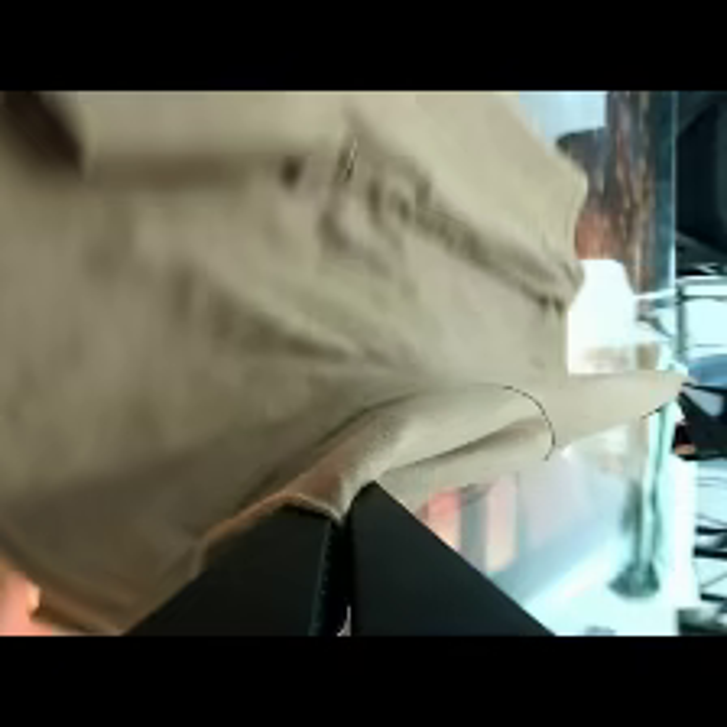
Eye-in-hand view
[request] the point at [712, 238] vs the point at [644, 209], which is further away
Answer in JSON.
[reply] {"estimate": "point at [712, 238]"}
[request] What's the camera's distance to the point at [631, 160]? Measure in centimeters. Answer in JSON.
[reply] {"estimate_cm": 90.0}
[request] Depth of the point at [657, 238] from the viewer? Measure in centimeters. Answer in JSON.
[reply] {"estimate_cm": 98.7}
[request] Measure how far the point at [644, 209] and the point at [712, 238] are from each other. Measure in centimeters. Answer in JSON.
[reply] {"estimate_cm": 81.3}
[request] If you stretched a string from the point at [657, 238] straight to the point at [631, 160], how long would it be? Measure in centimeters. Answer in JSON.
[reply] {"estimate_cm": 13.2}
